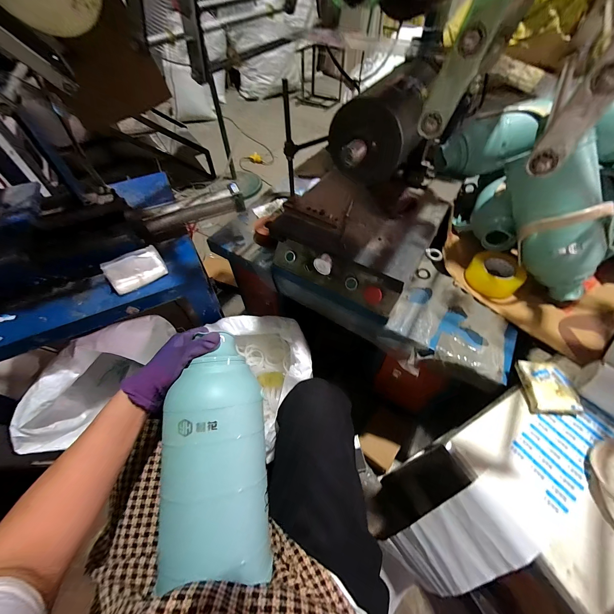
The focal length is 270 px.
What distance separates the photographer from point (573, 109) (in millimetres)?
242

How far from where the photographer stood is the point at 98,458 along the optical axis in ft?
1.110

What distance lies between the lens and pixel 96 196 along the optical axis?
84.6 centimetres

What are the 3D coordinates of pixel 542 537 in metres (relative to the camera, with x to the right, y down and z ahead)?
(0.360, 0.352, 0.414)

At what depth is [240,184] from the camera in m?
2.114

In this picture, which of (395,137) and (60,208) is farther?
(60,208)

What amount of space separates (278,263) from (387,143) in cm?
39.7

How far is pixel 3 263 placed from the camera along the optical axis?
52.0cm

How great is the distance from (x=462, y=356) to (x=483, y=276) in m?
0.234

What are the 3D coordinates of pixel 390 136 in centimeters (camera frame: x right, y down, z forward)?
(13.7, -28.1, 44.4)

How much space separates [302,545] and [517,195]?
0.825 metres

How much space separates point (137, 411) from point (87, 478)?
8.5 cm

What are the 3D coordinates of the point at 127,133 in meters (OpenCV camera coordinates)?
(-1.058, -1.024, 1.591)

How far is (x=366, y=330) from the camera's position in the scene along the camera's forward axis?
71.4cm

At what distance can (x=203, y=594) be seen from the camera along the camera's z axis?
0.254 metres

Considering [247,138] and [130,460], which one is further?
[247,138]

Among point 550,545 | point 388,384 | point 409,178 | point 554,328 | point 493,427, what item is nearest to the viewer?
point 550,545

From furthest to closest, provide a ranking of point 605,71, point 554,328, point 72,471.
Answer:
point 554,328
point 72,471
point 605,71

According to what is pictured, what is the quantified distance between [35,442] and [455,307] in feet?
3.573

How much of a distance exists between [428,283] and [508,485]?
1.533 ft

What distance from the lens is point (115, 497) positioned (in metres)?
0.448

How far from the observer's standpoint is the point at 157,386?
15.34 inches

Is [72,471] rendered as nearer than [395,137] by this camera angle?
Yes
